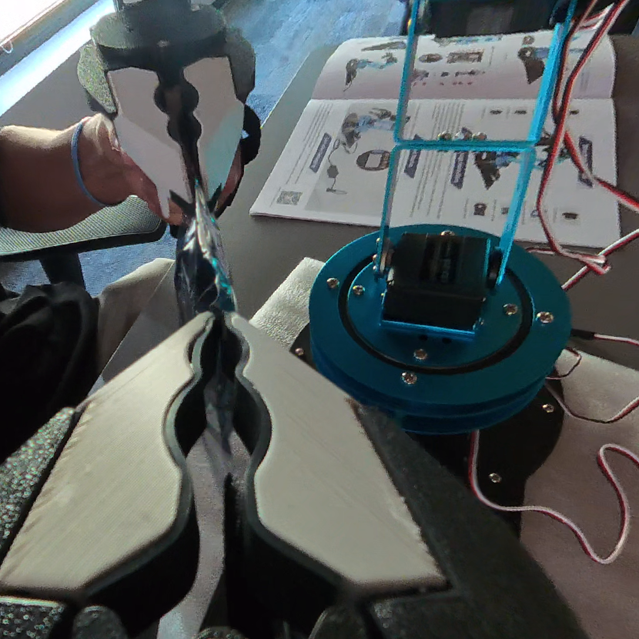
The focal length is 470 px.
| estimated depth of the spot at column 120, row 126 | 21.3 centimeters |
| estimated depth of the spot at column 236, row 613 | 21.8 centimeters |
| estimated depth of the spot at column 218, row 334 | 13.0 centimeters |
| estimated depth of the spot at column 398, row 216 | 43.6 centimeters |
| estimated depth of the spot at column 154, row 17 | 26.4 centimeters |
